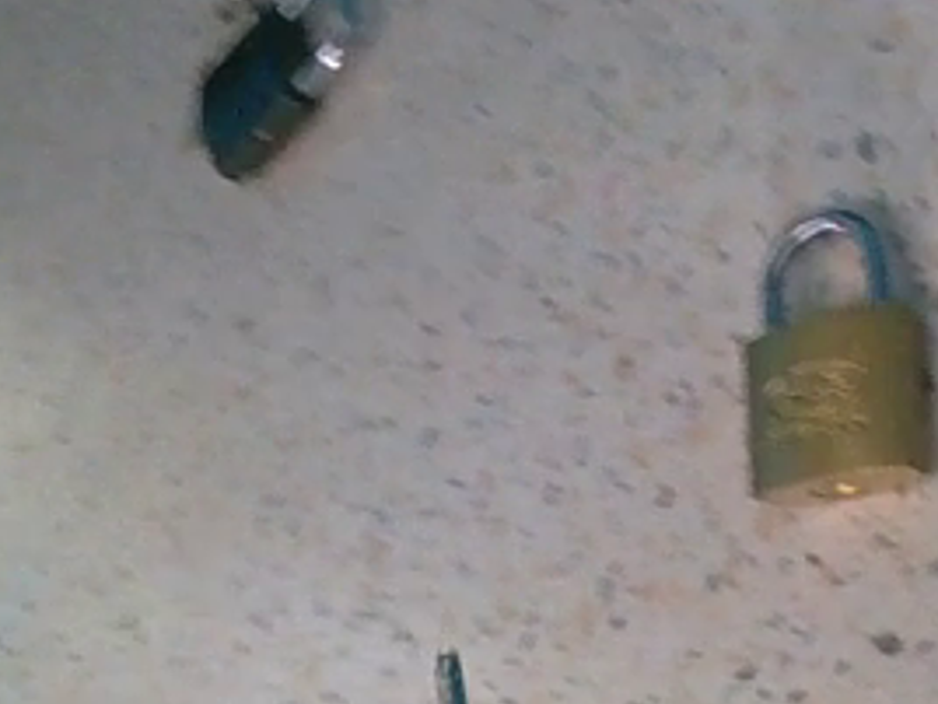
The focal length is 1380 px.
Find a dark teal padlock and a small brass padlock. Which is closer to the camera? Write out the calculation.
Dark teal padlock: pixel (264, 82), depth ≈ 30.3 cm
Small brass padlock: pixel (841, 383), depth ≈ 18.8 cm
Depths: 18.8 < 30.3
Closer to the camera: small brass padlock
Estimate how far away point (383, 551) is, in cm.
26.4
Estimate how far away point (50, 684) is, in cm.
34.3
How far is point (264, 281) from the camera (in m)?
0.309
